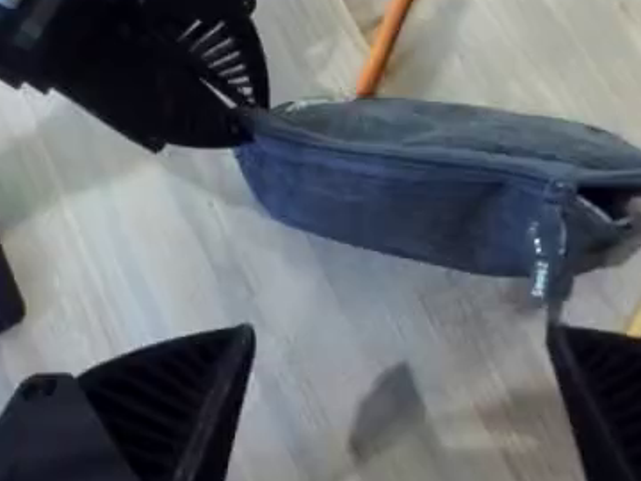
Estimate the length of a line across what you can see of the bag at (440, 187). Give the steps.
Real size: about 8.5 cm
Edge pixels: (421, 260), (463, 105)
Size in the image = sqrt((463 - 421)^2 + (260 - 105)^2) = 161 px
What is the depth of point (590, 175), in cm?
29.6
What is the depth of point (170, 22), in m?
0.282
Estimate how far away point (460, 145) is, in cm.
30.8
